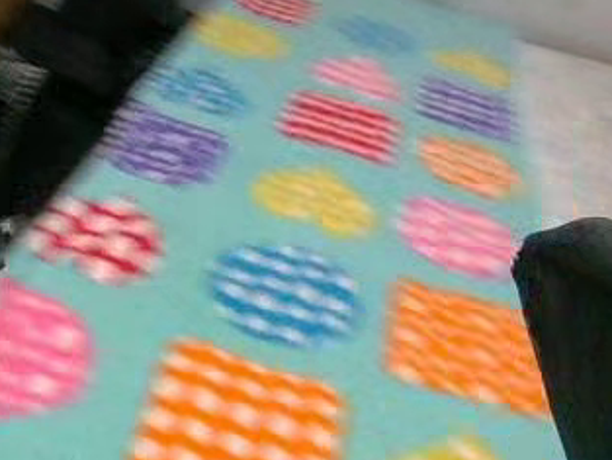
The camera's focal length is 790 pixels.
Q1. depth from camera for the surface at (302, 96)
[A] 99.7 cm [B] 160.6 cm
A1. [A] 99.7 cm

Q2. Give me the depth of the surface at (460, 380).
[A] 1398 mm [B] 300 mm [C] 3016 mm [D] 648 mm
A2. [D] 648 mm

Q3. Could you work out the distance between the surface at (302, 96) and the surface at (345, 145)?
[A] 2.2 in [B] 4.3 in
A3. [B] 4.3 in

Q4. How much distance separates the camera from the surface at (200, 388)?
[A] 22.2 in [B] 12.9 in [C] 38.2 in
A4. [A] 22.2 in

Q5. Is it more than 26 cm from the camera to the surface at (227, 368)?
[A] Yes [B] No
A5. [A] Yes

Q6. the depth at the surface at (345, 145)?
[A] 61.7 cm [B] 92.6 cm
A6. [B] 92.6 cm

